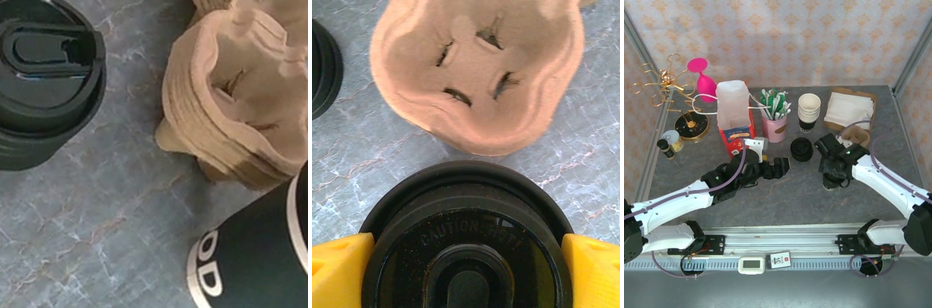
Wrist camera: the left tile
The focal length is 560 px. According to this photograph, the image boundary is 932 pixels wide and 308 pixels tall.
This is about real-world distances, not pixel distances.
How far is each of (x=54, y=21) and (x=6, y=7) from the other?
0.025 metres

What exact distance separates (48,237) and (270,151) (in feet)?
0.449

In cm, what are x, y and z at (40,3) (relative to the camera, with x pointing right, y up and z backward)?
(-5.8, 7.7, -27.4)

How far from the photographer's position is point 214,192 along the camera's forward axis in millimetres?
396

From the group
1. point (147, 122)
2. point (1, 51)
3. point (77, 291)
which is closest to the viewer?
point (1, 51)

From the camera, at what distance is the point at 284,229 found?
10.90 inches

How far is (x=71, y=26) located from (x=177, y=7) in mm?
204

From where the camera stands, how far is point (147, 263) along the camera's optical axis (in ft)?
1.106

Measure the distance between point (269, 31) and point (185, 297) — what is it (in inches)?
7.35

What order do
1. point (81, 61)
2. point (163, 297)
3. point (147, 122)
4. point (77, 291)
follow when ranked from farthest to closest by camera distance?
point (147, 122)
point (163, 297)
point (77, 291)
point (81, 61)

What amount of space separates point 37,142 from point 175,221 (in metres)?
0.130

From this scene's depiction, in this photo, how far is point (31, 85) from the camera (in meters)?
0.259

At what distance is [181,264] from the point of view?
352 mm

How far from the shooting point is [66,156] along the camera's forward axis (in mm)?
334

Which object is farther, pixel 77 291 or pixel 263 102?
pixel 263 102

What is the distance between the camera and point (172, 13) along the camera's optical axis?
0.454 meters

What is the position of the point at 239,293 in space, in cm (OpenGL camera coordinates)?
(4.5, -7.5, -31.3)

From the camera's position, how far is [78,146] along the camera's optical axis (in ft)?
1.123

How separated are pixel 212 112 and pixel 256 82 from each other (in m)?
0.091

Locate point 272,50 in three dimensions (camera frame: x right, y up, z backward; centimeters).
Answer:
(7.9, 7.1, -38.6)

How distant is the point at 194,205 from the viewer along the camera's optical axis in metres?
0.380

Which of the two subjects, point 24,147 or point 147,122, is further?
point 147,122

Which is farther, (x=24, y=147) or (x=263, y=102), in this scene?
(x=263, y=102)
